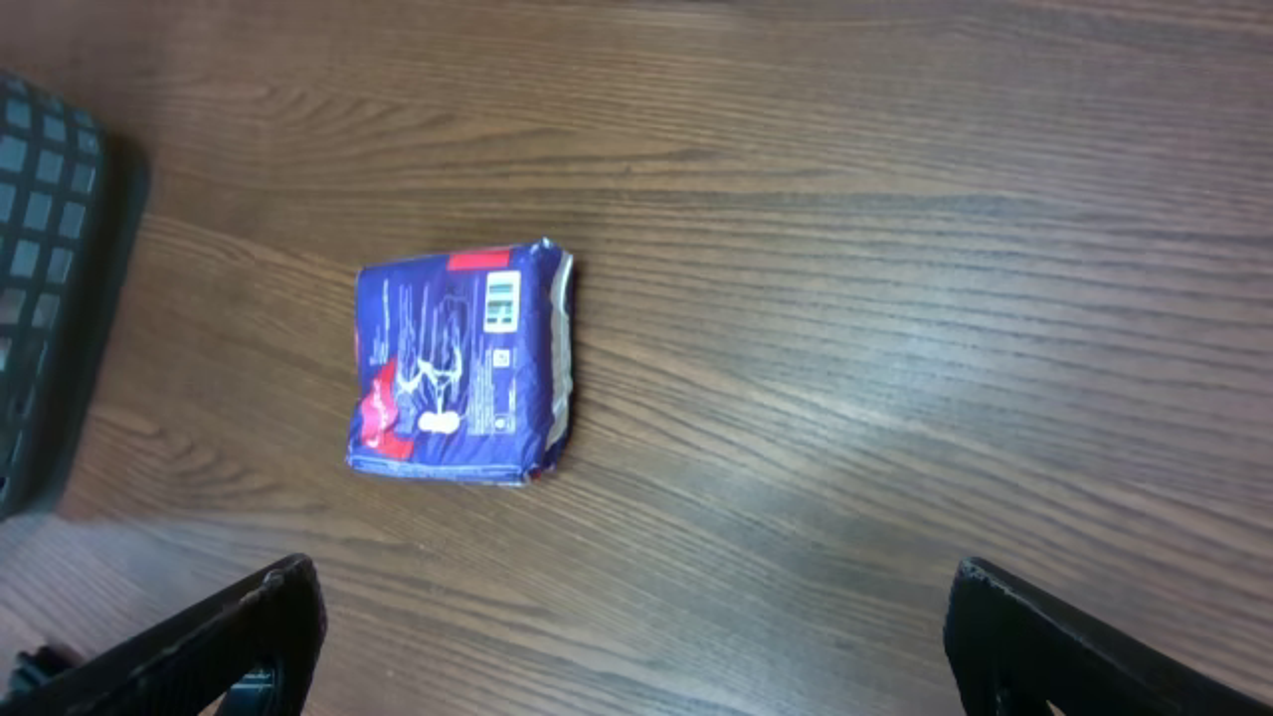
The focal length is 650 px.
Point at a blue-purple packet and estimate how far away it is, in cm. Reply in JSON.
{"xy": [462, 416], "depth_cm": 33.7}
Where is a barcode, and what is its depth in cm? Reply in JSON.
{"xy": [502, 279], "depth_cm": 34.3}
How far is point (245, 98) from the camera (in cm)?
51.6
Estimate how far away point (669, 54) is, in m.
0.388
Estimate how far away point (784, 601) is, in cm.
33.2
